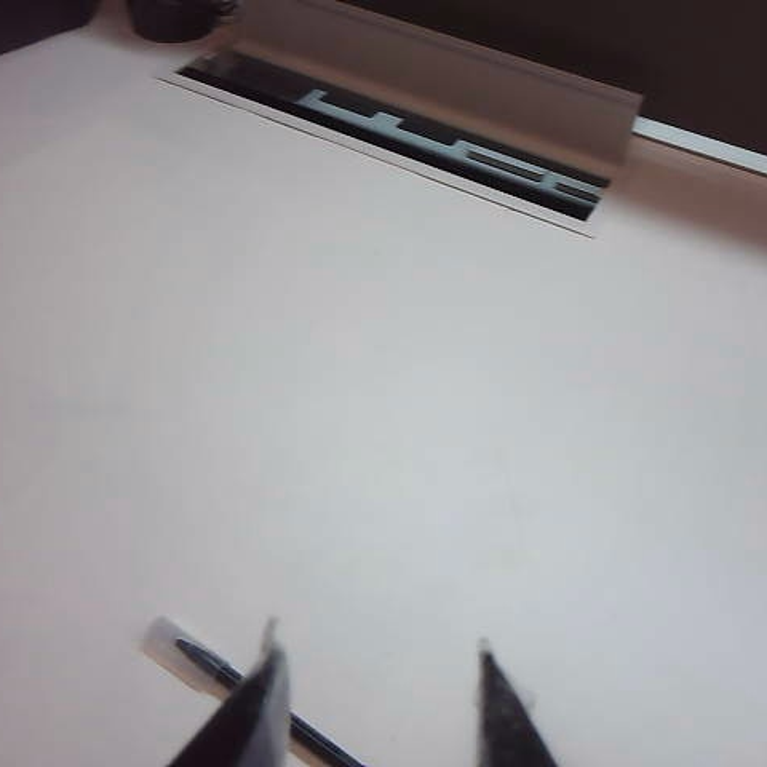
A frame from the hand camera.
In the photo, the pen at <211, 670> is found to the left of the gripper.
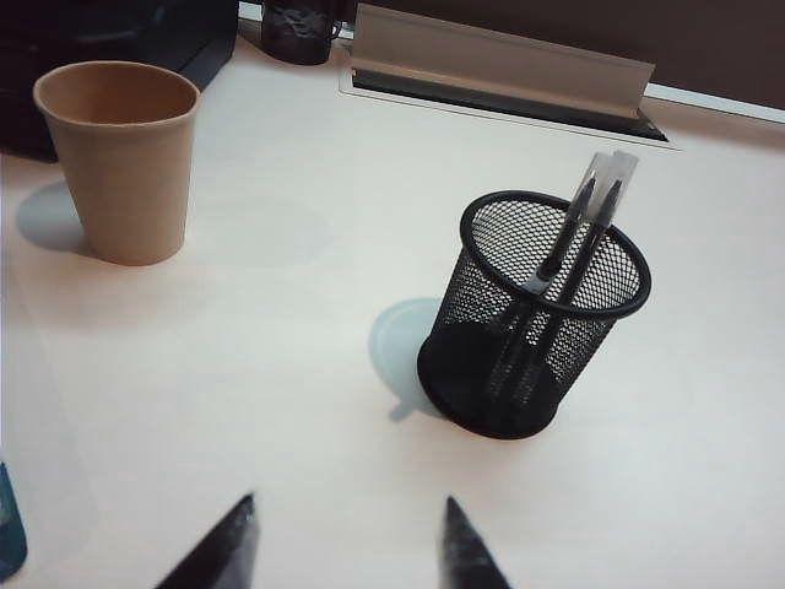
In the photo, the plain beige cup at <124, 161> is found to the left of the gripper.
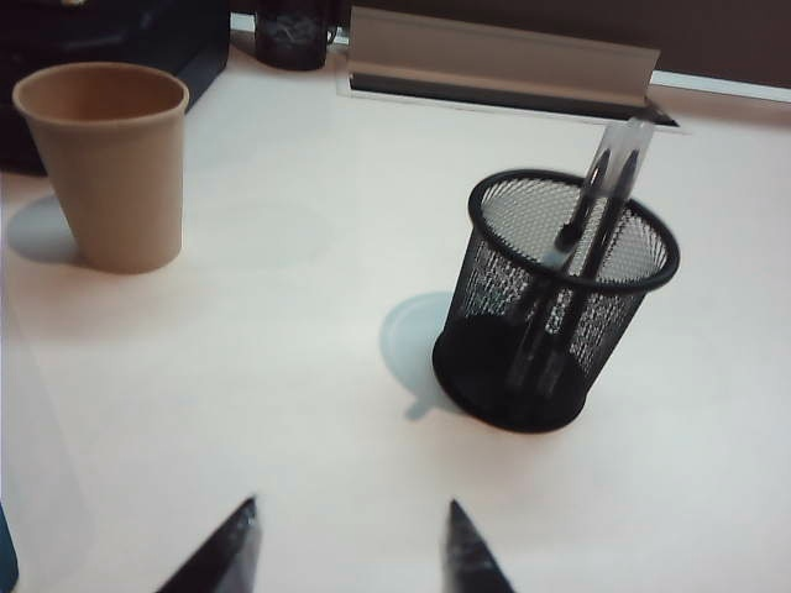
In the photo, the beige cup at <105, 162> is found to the left of the gripper.
